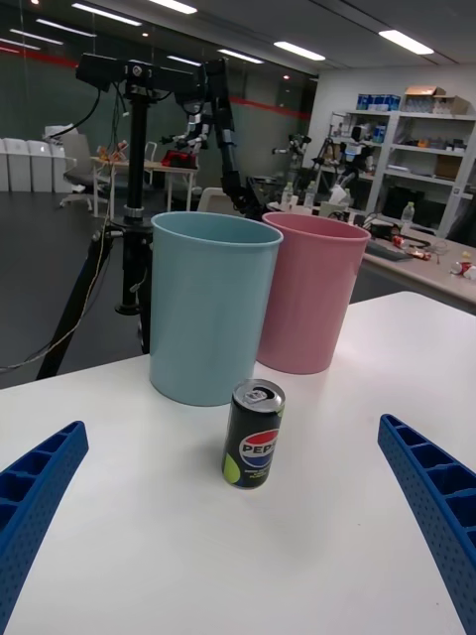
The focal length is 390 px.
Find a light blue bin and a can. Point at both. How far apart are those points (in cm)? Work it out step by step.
Light blue bin: at (208, 305), depth: about 44.9 cm
Can: at (253, 434), depth: about 36.9 cm
Gap in the image plane: about 13.4 cm
Depth gap = 44.9 - 36.9 = 8.0 cm
Distance = sqrt(gap in the image plane^2 + depth gap^2) = sqrt(13.4^2 + 8.0^2) = 15.6 cm
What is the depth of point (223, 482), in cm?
40.3
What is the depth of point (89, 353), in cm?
220.8
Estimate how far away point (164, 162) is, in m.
4.893
